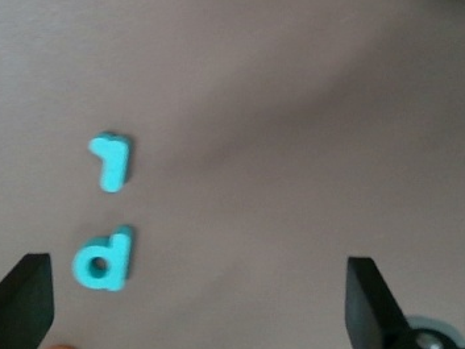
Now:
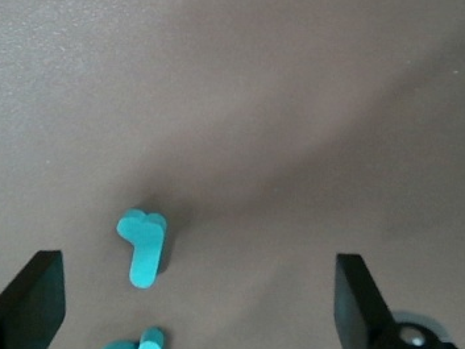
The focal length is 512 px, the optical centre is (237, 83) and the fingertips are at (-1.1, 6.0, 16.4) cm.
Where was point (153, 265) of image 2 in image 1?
[120, 175]
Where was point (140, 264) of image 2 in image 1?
[108, 174]
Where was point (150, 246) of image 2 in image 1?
[117, 159]
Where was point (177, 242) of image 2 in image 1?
[138, 157]
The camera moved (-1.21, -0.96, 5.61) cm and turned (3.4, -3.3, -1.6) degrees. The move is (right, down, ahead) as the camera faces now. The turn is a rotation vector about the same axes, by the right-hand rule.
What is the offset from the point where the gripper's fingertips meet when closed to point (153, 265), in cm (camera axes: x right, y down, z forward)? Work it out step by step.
In image 1: (120, 175)
Lens distortion: small
Without the rotation = (120, 175) rotated by (-3.4, 3.3, 1.6) degrees = (146, 203)
Shift in y = 203 − 265 = -62 px
Pixels from centre = 203 − 83 = 120 px
Depth = (focal length × move down − pixels from centre × move ahead) ÷ shift = (512 × (-0.96) − 120 × 5.61) ÷ (-62) = (-491.52 − 673.2) ÷ (-62) = -1164.72 ÷ (-62) = 18.8 cm
Right of the camera = (x − centre x) × depth ÷ focal length = (153 − 237) × 18.8 ÷ 512 = -3.1 cm
Down from the camera = (y − centre y) × depth ÷ focal length = (265 − 83) × 18.8 ÷ 512 = 6.7 cm
From the fingertips = (right, down, depth) − fingertips = (-3.1, 6.7, 18.8) − (-1.1, 6.0, 16.4) = (-2.0, 0.7, 2.4) cm
Would closing now pinch that exact spot? no
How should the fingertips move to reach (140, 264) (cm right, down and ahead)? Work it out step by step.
In image 1: (108, 174)
Lens distortion: small
Without the rotation = (108, 174) rotated by (-3.4, 3.3, 1.6) degrees = (135, 201)
Shift in y = 201 − 264 = -63 px
Pixels from centre = 201 − 83 = 118 px
Depth = (focal length × move down − pixels from centre × move ahead) ÷ shift = (512 × (-0.96) − 118 × 5.61) ÷ (-63) = (-491.52 − 661.98) ÷ (-63) = -1153.5 ÷ (-63) = 18.3 cm
Right of the camera = (x − centre x) × depth ÷ focal length = (140 − 237) × 18.3 ÷ 512 = -3.5 cm
Down from the camera = (y − centre y) × depth ÷ focal length = (264 − 83) × 18.3 ÷ 512 = 6.5 cm
From the fingertips = (right, down, depth) − fingertips = (-3.5, 6.5, 18.3) − (-1.1, 6.0, 16.4) = (-2.4, 0.5, 1.9) cm
Would closing now pinch that exact spot? no
